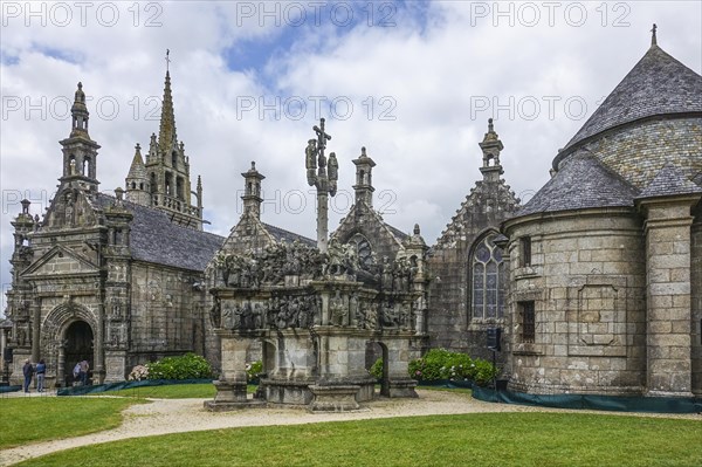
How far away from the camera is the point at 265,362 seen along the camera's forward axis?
1978 cm

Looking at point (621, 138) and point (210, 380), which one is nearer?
point (621, 138)

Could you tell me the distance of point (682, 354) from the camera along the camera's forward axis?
17406 mm

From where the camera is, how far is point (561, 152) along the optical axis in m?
24.3

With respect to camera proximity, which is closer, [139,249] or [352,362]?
[352,362]

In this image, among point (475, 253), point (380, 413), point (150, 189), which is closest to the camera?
point (380, 413)

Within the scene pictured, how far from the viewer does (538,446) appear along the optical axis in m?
11.6

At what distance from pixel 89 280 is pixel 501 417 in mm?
22947

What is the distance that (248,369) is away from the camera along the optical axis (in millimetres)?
27422

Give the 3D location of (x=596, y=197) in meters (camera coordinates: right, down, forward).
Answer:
(7.09, -1.05, 19.31)

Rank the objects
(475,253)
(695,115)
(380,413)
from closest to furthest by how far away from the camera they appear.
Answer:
(380,413) → (695,115) → (475,253)

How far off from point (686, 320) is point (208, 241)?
29242 millimetres

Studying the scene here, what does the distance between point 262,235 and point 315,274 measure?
58.0 feet

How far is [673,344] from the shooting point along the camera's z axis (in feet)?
57.5

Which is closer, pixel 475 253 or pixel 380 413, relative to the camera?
pixel 380 413

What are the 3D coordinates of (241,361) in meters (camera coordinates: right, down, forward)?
(-3.00, 3.50, 18.33)

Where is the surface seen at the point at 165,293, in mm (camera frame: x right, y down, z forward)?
(-9404, 3026, 33875)

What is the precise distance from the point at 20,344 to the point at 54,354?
195 cm

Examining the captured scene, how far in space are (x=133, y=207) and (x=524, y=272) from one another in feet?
75.5

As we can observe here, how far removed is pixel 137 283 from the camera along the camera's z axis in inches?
1265

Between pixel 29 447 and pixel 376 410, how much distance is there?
8131 mm

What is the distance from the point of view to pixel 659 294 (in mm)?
17828

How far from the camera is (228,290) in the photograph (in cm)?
1830
